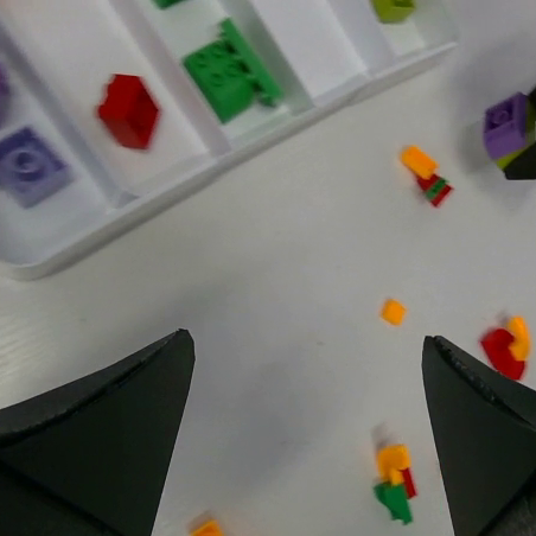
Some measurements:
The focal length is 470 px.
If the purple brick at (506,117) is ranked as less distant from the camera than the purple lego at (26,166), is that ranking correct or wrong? Wrong
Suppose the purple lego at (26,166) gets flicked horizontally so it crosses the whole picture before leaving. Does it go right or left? Right
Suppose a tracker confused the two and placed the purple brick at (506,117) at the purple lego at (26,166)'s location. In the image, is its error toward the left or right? Left
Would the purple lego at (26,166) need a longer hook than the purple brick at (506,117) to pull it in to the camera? No
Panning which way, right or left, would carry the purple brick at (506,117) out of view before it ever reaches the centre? Left
